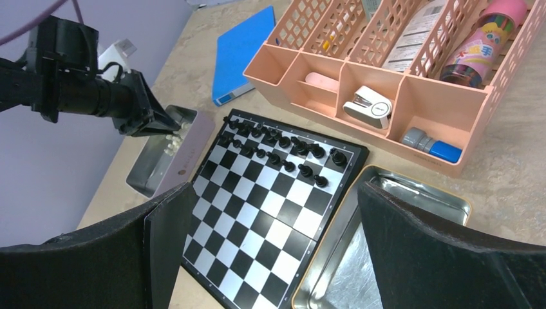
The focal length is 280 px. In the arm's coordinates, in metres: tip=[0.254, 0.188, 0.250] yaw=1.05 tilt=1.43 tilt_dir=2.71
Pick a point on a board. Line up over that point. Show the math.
Board: at (264, 208)
Where the gripper would land: (377, 255)
Offset right in the picture ≈ -0.147 m
Offset up in the picture ≈ 0.077 m
Picture right, in the arm's axes = (cos(yaw), sin(yaw)) = (cos(1.05), sin(1.05)) = (0.498, 0.867)
Picture up, in the arm's axes = (-sin(yaw), cos(yaw)) = (-0.867, 0.498)
Move = offset right × picture right + offset up × picture up = -0.147 × (0.498, 0.867) + 0.077 × (-0.867, 0.498) = (-0.140, -0.089) m
New position = tip + move = (0.254, 0.188) + (-0.140, -0.089) = (0.114, 0.099) m
Distance to move = √((-0.140)² + (-0.089)²) = 0.166 m
Already lined up (within 0.02 m)? 0.166 ≥ 0.02, so no
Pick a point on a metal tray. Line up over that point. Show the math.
Metal tray: at (338, 286)
Where the gripper would land: (377, 255)
Offset right in the picture ≈ -0.052 m
Offset up in the picture ≈ -0.031 m
Picture right, in the arm's axes = (cos(yaw), sin(yaw)) = (cos(1.05), sin(1.05)) = (0.498, 0.867)
Picture up, in the arm's axes = (-sin(yaw), cos(yaw)) = (-0.867, 0.498)
Move = offset right × picture right + offset up × picture up = -0.052 × (0.498, 0.867) + (-0.031) × (-0.867, 0.498) = (0.001, -0.061) m
New position = tip + move = (0.254, 0.188) + (0.001, -0.061) = (0.255, 0.127) m
Distance to move = √(0.001² + (-0.061)²) = 0.061 m
Already lined up (within 0.02 m)? 0.061 ≥ 0.02, so no
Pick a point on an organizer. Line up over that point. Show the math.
Organizer: at (323, 41)
Where the gripper would land: (377, 255)
Offset right in the picture ≈ -0.016 m
Offset up in the picture ≈ 0.313 m
Picture right, in the arm's axes = (cos(yaw), sin(yaw)) = (cos(1.05), sin(1.05)) = (0.498, 0.867)
Picture up, in the arm's axes = (-sin(yaw), cos(yaw)) = (-0.867, 0.498)
Move = offset right × picture right + offset up × picture up = -0.016 × (0.498, 0.867) + 0.313 × (-0.867, 0.498) = (-0.279, 0.142) m
New position = tip + move = (0.254, 0.188) + (-0.279, 0.142) = (-0.025, 0.330) m
Distance to move = √((-0.279)² + 0.142²) = 0.313 m
Already lined up (within 0.02 m)? 0.313 ≥ 0.02, so no
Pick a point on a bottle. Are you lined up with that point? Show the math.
Bottle: at (469, 64)
Where the gripper would land: (377, 255)
Offset right in the picture ≈ 0.146 m
Offset up in the picture ≈ 0.189 m
Picture right, in the arm's axes = (cos(yaw), sin(yaw)) = (cos(1.05), sin(1.05)) = (0.498, 0.867)
Picture up, in the arm's axes = (-sin(yaw), cos(yaw)) = (-0.867, 0.498)
Move = offset right × picture right + offset up × picture up = 0.146 × (0.498, 0.867) + 0.189 × (-0.867, 0.498) = (-0.091, 0.221) m
New position = tip + move = (0.254, 0.188) + (-0.091, 0.221) = (0.163, 0.409) m
Distance to move = √((-0.091)² + 0.221²) = 0.239 m
Lined up (within 0.02 m)? 0.239 ≥ 0.02, so no
